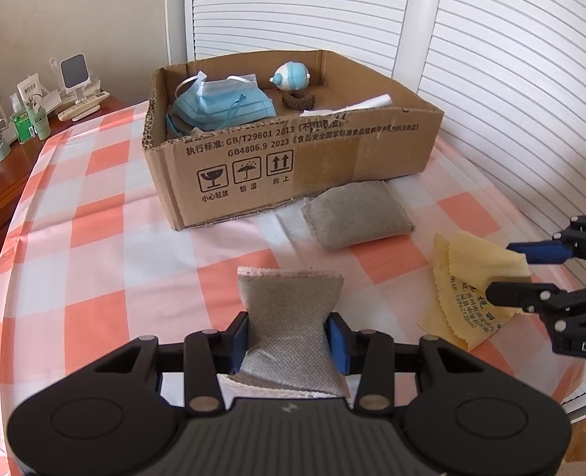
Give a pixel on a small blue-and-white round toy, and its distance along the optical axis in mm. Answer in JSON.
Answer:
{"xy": [291, 76], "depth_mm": 352}

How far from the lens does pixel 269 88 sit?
0.39 metres

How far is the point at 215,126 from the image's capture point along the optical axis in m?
0.27

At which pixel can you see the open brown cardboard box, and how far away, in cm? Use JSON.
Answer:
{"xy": [293, 161], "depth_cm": 20.7}

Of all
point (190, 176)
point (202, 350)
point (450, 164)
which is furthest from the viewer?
point (450, 164)

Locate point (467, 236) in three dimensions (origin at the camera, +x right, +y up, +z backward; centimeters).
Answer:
(12.8, 0.3, -18.5)

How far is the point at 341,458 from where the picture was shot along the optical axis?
0.137 feet

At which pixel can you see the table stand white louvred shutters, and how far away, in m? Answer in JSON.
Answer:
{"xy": [506, 87], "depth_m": 0.294}

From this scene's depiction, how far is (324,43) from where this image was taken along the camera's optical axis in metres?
0.51

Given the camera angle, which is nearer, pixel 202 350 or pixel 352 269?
pixel 202 350

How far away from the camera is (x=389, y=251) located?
0.21 meters

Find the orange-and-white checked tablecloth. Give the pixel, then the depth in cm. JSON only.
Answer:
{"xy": [111, 230], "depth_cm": 21.1}

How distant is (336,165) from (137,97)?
93.7 centimetres

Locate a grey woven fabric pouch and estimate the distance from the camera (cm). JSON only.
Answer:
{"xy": [289, 331], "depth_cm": 13.8}

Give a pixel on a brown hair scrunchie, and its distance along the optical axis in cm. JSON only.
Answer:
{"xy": [299, 100], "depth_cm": 32.9}

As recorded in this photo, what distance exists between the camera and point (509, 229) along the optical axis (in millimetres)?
240

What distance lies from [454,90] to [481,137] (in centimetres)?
8.6

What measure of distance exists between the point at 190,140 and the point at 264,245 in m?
0.09

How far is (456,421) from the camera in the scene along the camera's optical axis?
0.05m

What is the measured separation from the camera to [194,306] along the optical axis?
176mm

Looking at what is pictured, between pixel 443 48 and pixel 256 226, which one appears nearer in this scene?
pixel 256 226

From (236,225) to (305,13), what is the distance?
54.8 centimetres

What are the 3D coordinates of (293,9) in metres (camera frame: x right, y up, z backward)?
(0.003, 0.510, -0.495)
